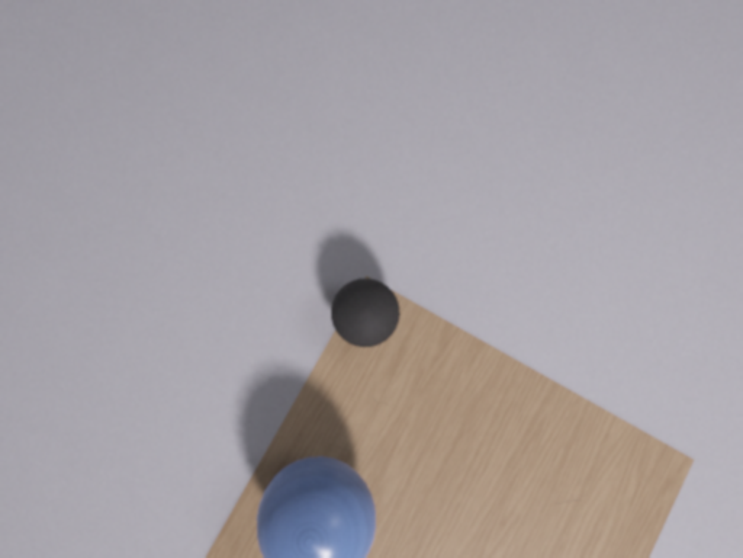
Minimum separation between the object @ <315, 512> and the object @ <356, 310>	6.6 cm
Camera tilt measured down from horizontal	82°
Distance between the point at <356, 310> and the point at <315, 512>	10.7 cm
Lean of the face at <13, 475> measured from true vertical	90°
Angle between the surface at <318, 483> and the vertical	39°
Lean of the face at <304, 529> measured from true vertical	79°
